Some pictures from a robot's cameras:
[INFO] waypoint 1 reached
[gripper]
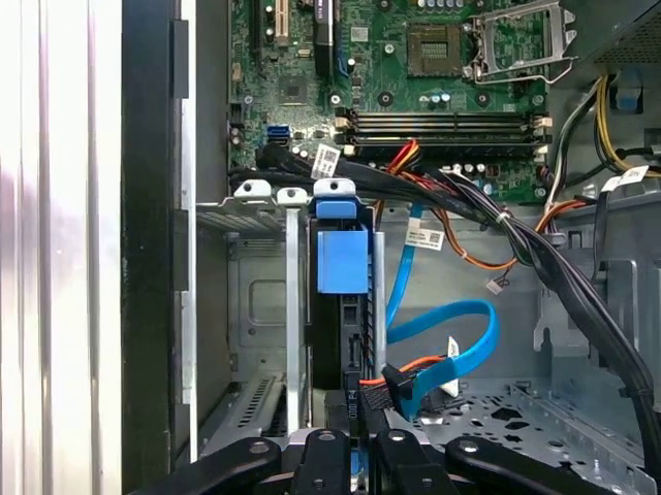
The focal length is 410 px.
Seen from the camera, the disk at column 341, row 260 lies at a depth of 17.2 cm.
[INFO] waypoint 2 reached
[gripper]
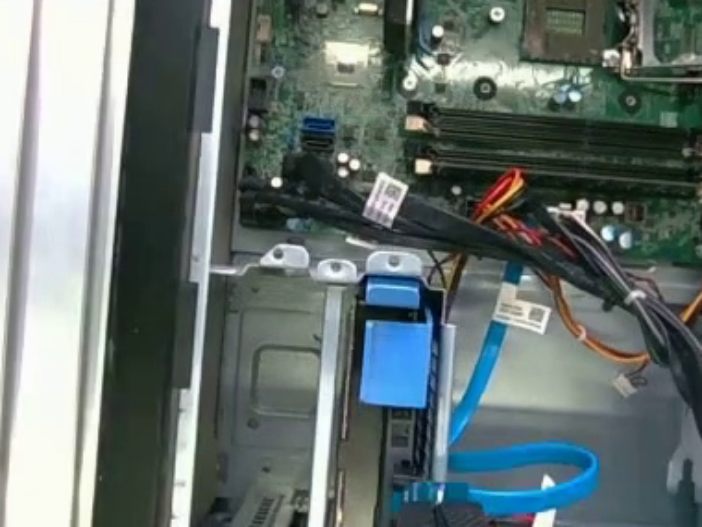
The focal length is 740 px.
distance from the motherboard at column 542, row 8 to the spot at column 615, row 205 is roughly 10.8 cm
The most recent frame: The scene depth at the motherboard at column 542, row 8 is 36.7 cm.
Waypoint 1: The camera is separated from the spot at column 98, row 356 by 32.9 cm.
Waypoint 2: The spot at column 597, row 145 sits 36.0 cm from the camera.
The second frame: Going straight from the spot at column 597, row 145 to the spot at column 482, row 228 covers 10.5 cm.
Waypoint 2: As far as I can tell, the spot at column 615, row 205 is 35.5 cm from the camera.
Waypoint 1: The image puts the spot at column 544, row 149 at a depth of 29.2 cm.
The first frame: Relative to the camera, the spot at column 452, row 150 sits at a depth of 29.2 cm.
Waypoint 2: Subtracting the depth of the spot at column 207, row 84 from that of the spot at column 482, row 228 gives 7.5 cm.
